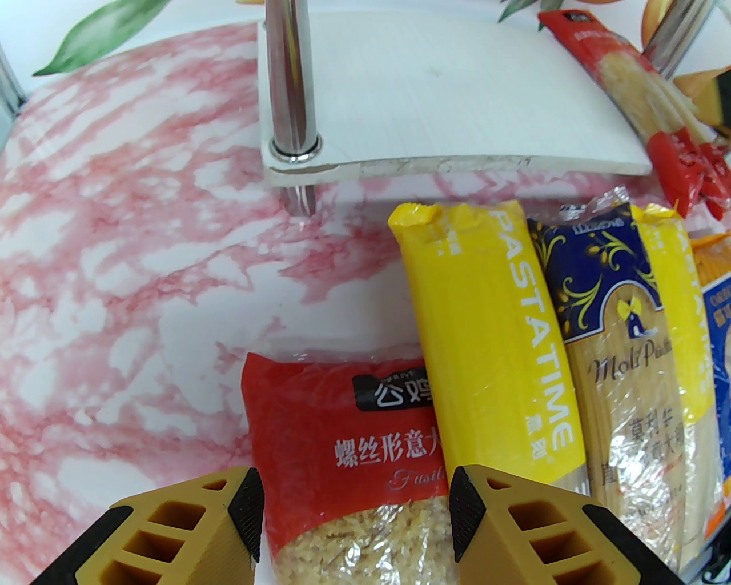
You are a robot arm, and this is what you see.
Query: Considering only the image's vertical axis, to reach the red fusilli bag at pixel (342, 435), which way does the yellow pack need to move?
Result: down
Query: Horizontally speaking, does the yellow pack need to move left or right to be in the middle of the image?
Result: left
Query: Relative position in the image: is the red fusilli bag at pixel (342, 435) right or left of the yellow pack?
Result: left
